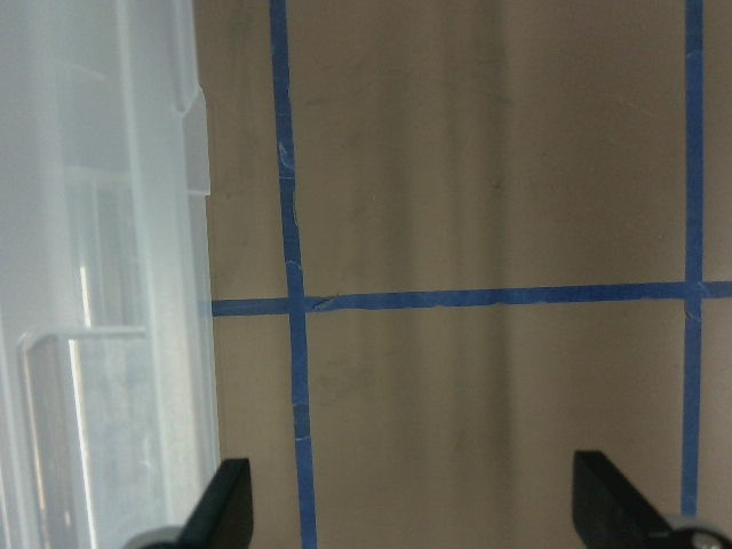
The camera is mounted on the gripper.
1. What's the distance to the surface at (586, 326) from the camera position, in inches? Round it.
Approx. 13 inches
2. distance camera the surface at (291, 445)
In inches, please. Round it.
Approx. 13 inches
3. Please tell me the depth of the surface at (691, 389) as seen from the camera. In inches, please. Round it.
Approx. 13 inches
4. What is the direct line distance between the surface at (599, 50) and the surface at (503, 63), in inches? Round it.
Approx. 2 inches
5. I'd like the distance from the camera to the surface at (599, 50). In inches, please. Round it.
Approx. 12 inches
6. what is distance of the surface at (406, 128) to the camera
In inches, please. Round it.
Approx. 12 inches
